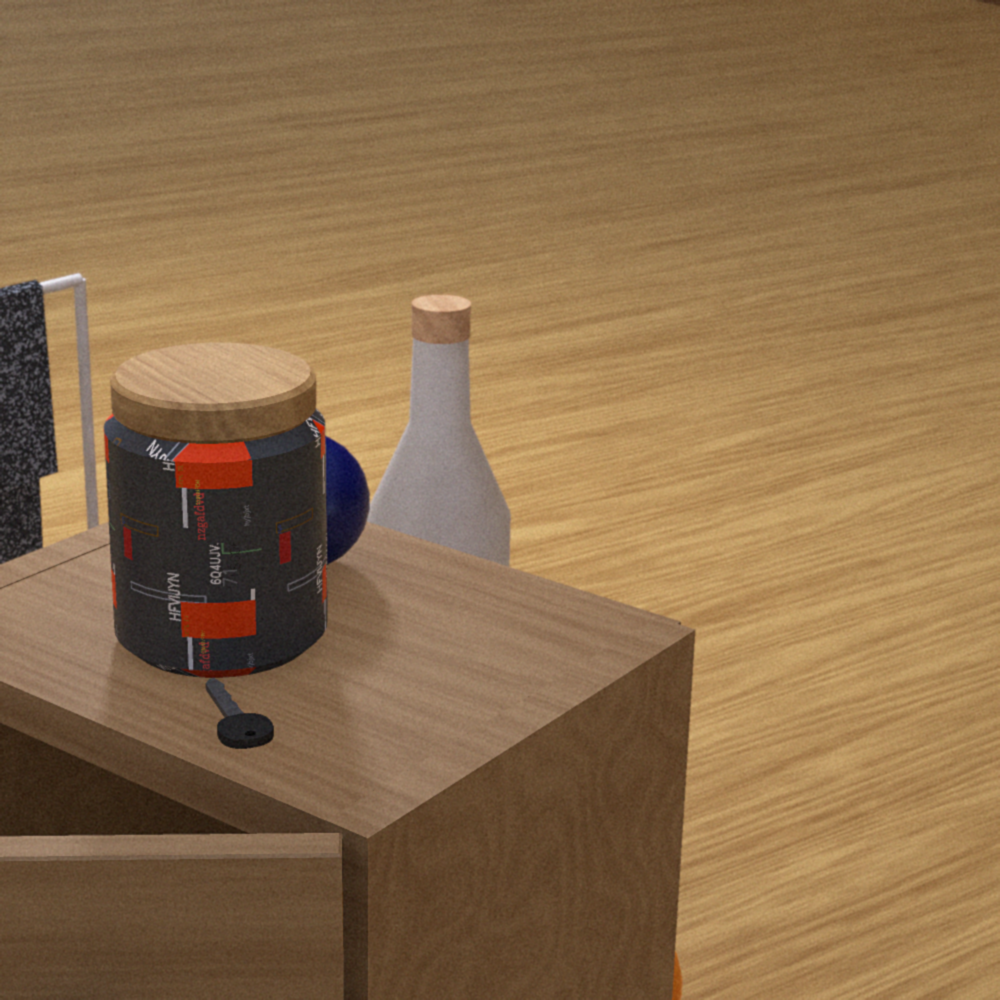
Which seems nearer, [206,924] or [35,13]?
[206,924]

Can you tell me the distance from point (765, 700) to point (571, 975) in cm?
53.3

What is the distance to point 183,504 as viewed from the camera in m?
0.72

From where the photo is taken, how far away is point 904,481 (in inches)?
65.15

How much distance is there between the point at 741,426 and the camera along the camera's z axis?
1.77 meters

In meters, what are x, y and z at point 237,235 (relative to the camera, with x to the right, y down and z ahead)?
(-0.299, -0.301, 2.330)

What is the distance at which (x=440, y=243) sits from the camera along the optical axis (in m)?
2.32

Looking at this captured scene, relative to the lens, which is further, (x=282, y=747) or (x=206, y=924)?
(x=282, y=747)

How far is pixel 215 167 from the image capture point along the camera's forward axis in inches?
104.21

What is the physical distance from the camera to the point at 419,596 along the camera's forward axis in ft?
2.69

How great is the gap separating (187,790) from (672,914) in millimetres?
239

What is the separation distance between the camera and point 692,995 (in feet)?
3.28

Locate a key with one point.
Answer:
(238, 722)

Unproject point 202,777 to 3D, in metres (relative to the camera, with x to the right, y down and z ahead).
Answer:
(-0.100, 0.093, 0.689)

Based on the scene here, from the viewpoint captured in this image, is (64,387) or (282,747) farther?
(64,387)

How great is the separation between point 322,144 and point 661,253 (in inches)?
26.84

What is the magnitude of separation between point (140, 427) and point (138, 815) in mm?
263

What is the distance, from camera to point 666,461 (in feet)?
5.53
